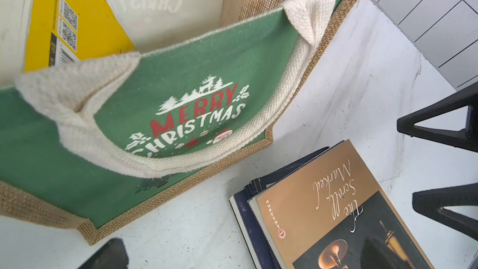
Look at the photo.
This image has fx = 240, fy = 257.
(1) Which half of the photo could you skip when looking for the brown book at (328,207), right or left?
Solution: left
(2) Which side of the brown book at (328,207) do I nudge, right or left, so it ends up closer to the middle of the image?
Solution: right
